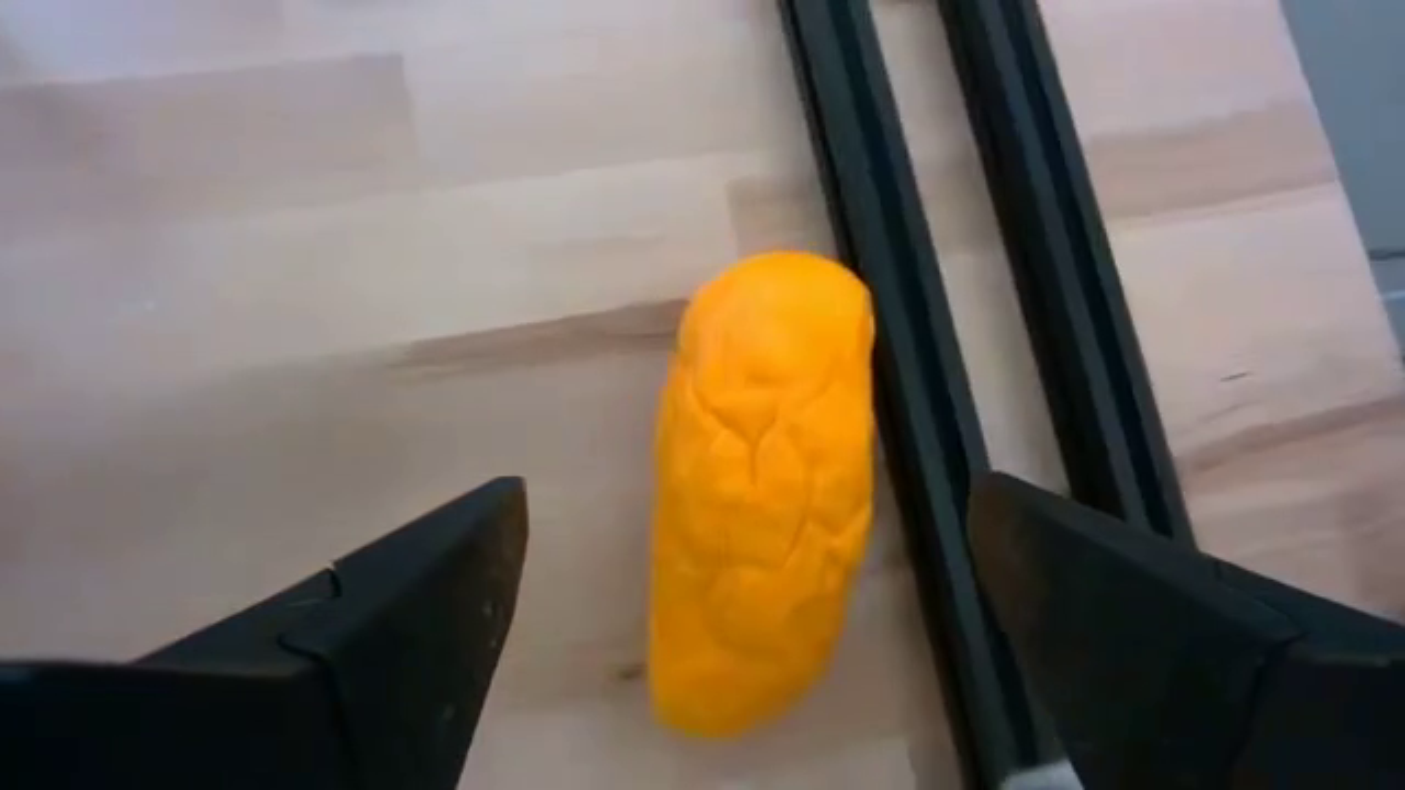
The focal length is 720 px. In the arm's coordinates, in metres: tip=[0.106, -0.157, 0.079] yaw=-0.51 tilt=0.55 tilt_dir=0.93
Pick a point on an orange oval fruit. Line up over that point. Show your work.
Orange oval fruit: at (760, 488)
Spot straight below the gripper: (727, 517)
Gap right in the picture ≈ 0.008 m
Gap up in the picture ≈ 0.007 m
Picture right, in the arm's axes = (cos(yaw), sin(yaw)) = (cos(-0.51), sin(-0.51)) = (0.873, -0.488)
Picture up, in the arm's axes = (-sin(yaw), cos(yaw)) = (0.488, 0.873)
Move = gap right * picture right + gap up * picture up = 0.008 * (0.873, -0.488) + 0.007 * (0.488, 0.873) = (0.010, 0.002) m
Goal = tip + move = (0.106, -0.157) + (0.010, 0.002) = (0.116, -0.155) m
Length of the move = sqrt(0.010^2 + 0.002^2) = 0.010 m
Lined up to begin with (within 0.02 m)? 0.010 < 0.02, so yes
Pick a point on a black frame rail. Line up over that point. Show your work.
Black frame rail: at (892, 376)
Spot straight below the gripper: (727, 517)
Gap right in the picture ≈ 0.051 m
Gap up in the picture ≈ 0.040 m
Picture right, in the arm's axes = (cos(yaw), sin(yaw)) = (cos(-0.51), sin(-0.51)) = (0.873, -0.488)
Picture up, in the arm's axes = (-sin(yaw), cos(yaw)) = (0.488, 0.873)
Move = gap right * picture right + gap up * picture up = 0.051 * (0.873, -0.488) + 0.040 * (0.488, 0.873) = (0.064, 0.010) m
Goal = tip + move = (0.106, -0.157) + (0.064, 0.010) = (0.170, -0.147) m
Length of the move = sqrt(0.064^2 + 0.010^2) = 0.065 m
Lined up to begin with (within 0.02 m)? 0.065 >= 0.02, so no
